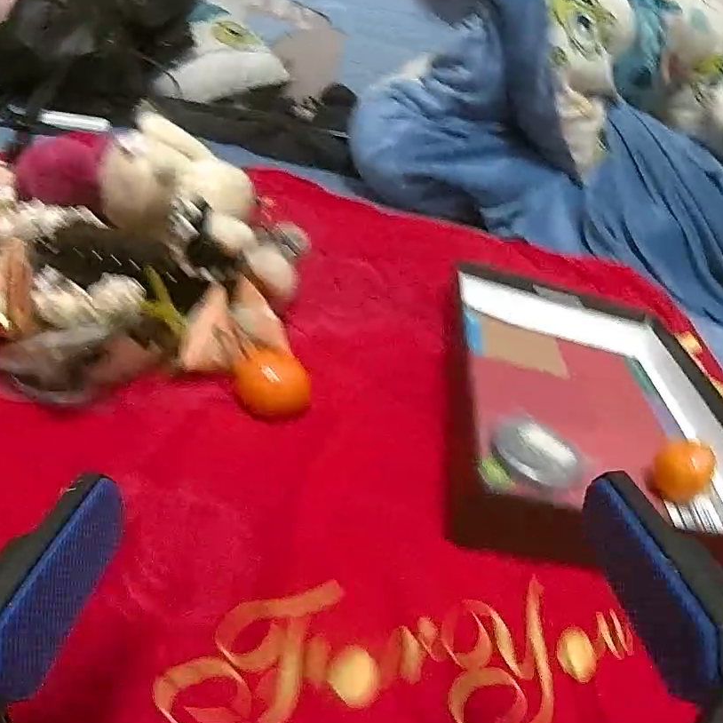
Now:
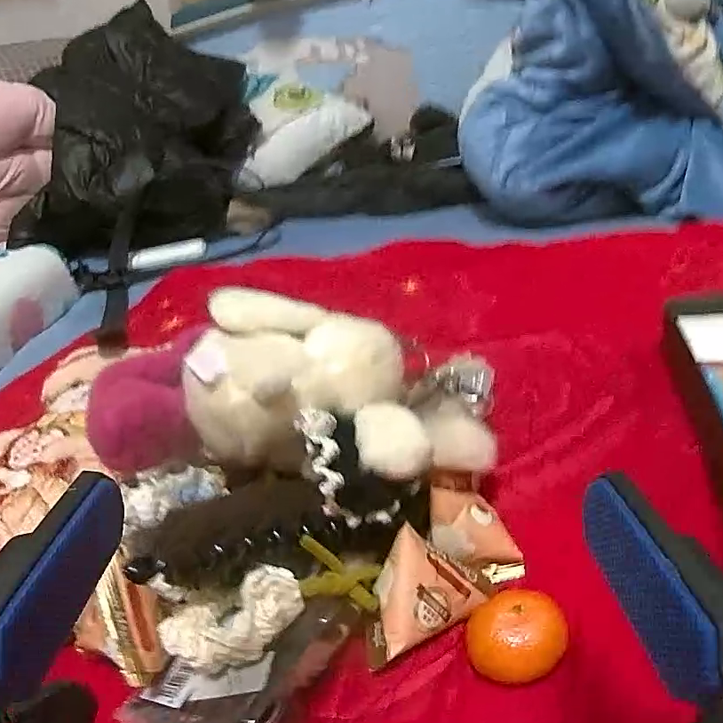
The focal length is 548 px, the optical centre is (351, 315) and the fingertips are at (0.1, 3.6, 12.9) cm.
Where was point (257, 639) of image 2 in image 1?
[104, 308]
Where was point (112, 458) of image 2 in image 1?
[33, 188]
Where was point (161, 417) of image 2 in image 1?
[83, 166]
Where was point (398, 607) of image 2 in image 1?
[198, 334]
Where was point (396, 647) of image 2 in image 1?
[190, 364]
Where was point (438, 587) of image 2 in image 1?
[229, 336]
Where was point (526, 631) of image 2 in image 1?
[282, 370]
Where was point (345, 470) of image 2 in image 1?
[197, 228]
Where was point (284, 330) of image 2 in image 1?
[182, 151]
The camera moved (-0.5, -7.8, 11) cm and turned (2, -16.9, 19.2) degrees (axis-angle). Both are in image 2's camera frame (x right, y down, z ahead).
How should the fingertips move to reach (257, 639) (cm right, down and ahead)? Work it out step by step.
In image 1: (104, 308)
Lens distortion: too large to triangulate
Estimated depth ≈ 16.1 cm
Right of the camera ≈ -3.2 cm
Down from the camera ≈ 11.0 cm
From the fingertips = (right, down, depth) - fingertips = (-3.2, 11.0, 16.1) - (0.1, 3.6, 12.9) = (-3.3, 7.4, 3.2) cm
Between the fingers? no
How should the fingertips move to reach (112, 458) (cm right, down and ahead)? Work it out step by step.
In image 1: (33, 188)
Lens distortion: too large to triangulate
Estimated depth ≈ 20.8 cm
Right of the camera ≈ -10.0 cm
Down from the camera ≈ 6.0 cm
From the fingertips = (right, down, depth) - fingertips = (-10.0, 6.0, 20.8) - (0.1, 3.6, 12.9) = (-10.1, 2.4, 7.9) cm
Between the fingers? no
